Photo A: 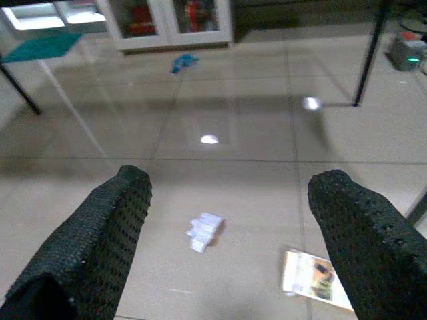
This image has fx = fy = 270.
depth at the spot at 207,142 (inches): 41.1
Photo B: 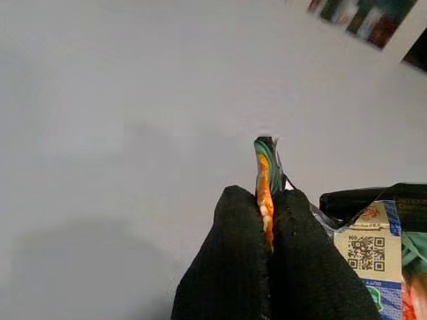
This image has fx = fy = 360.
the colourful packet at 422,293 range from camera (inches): 4.3
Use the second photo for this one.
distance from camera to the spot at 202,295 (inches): 2.4
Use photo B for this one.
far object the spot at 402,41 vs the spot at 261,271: spot at 402,41
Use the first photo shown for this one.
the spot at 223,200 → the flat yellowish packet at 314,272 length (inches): 13.2
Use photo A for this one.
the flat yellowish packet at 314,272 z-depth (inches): 25.1
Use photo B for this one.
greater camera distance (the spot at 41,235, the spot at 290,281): spot at 41,235
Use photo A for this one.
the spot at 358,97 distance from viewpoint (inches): 40.9
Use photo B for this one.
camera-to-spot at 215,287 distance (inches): 2.4
